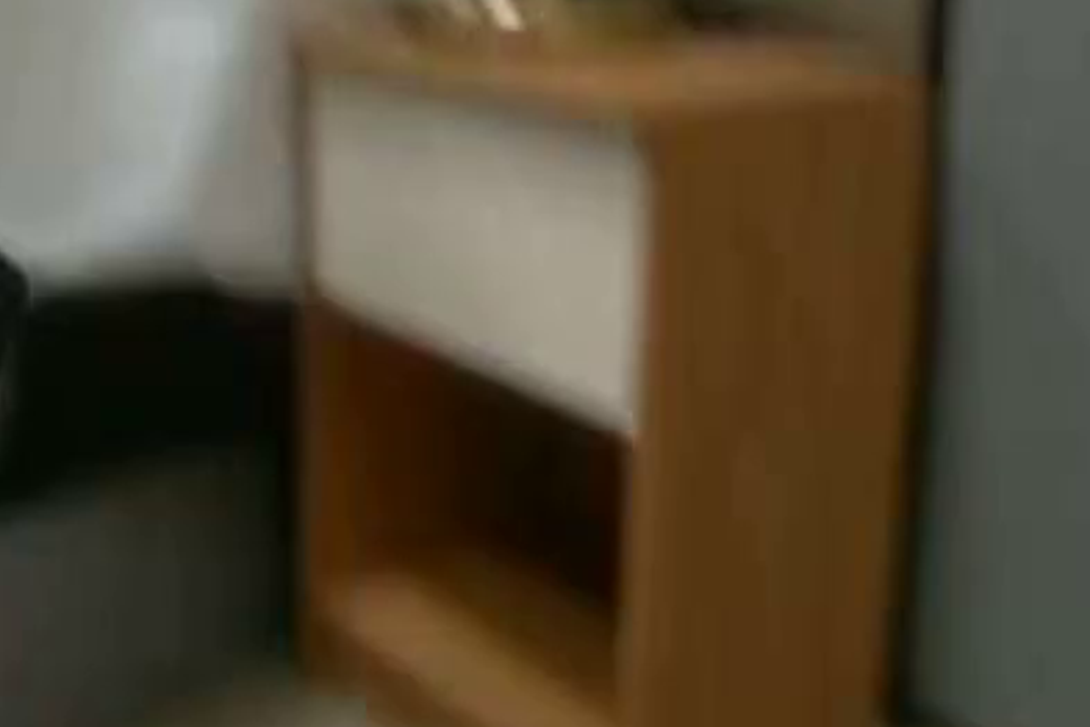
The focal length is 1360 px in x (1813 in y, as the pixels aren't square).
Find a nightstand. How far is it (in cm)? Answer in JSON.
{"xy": [614, 284], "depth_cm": 85.4}
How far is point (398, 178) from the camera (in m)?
1.002
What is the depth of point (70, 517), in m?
1.035
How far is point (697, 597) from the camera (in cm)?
91.3
